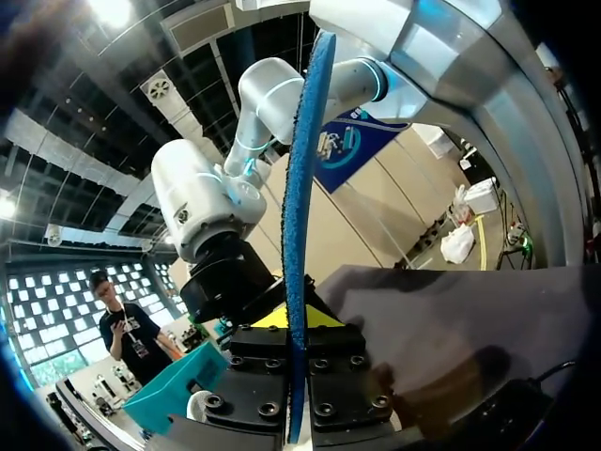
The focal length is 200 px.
Q: Please compute the straight-line distance between the spot at (159, 121) and the insole at pixel (300, 235). I need it in m. Tell me briefly.
A: approx 5.70 m
Q: The spot at (219, 120) is further than the spot at (159, 121) by how much, in m? Tell me briefly.
A: Close to 1.28 m.
Q: In this picture, how far from the camera is the spot at (208, 352), in m? Answer in a sentence.
A: It's about 0.54 m away.
Q: If you measured from the camera, would the spot at (408, 118) or the insole at pixel (300, 235) be closer? Tell me briefly.
A: The insole at pixel (300, 235).
Q: Quick one: depth of the spot at (233, 69), in m? Answer in a sentence.
A: I'd estimate 3.50 m.
Q: Let me know the depth of the spot at (428, 207). I need it in m. Tell me briefly.
A: Estimated at 2.16 m.
